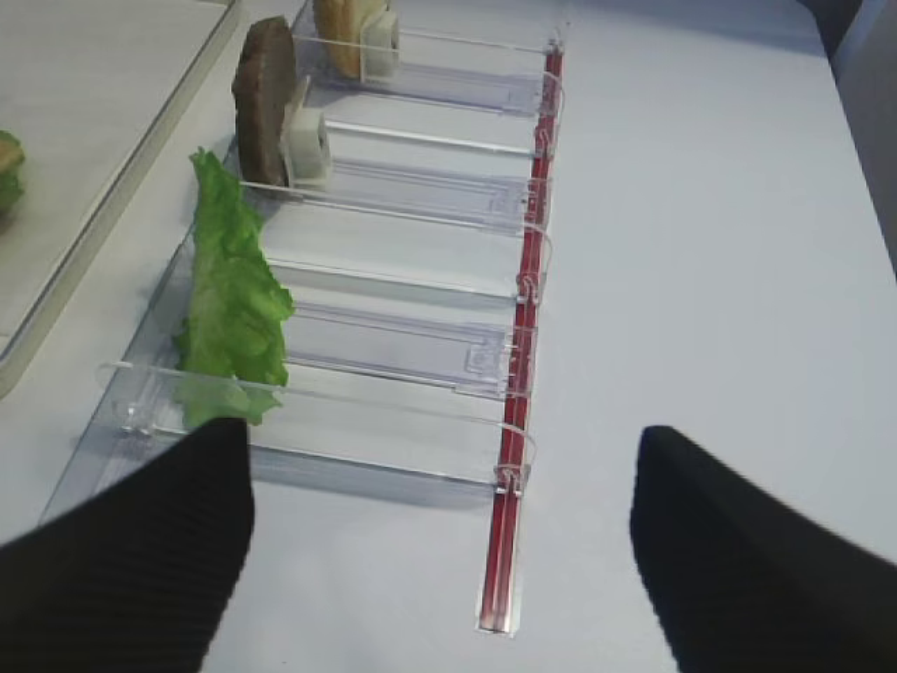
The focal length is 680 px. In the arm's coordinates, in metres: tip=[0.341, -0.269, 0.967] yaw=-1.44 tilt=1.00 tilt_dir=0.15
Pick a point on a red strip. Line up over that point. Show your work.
Red strip: at (506, 505)
Spot straight below the gripper: (460, 641)
Gap right in the picture ≈ 0.020 m
Gap up in the picture ≈ 0.053 m
Picture right, in the arm's axes = (cos(yaw), sin(yaw)) = (cos(-1.44), sin(-1.44)) = (0.130, -0.991)
Picture up, in the arm's axes = (-sin(yaw), cos(yaw)) = (0.991, 0.130)
Move = gap right * picture right + gap up * picture up = 0.020 * (0.130, -0.991) + 0.053 * (0.991, 0.130) = (0.055, -0.013) m
Goal = tip + move = (0.341, -0.269) + (0.055, -0.013) = (0.396, -0.282) m
Distance to move = sqrt(0.055^2 + (-0.013)^2) = 0.057 m
Lined up to begin with (within 0.02 m)? 0.057 >= 0.02, so no
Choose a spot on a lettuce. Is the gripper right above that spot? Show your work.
Lettuce: at (231, 337)
Spot straight below the gripper: (460, 641)
Gap right in the picture ≈ -0.091 m
Gap up in the picture ≈ 0.101 m
Picture right, in the arm's axes = (cos(yaw), sin(yaw)) = (cos(-1.44), sin(-1.44)) = (0.130, -0.991)
Picture up, in the arm's axes = (-sin(yaw), cos(yaw)) = (0.991, 0.130)
Move = gap right * picture right + gap up * picture up = -0.091 * (0.130, -0.991) + 0.101 * (0.991, 0.130) = (0.088, 0.103) m
Goal = tip + move = (0.341, -0.269) + (0.088, 0.103) = (0.429, -0.166) m
Distance to move = sqrt(0.088^2 + 0.103^2) = 0.135 m
Lined up (within 0.02 m)? 0.135 >= 0.02, so no
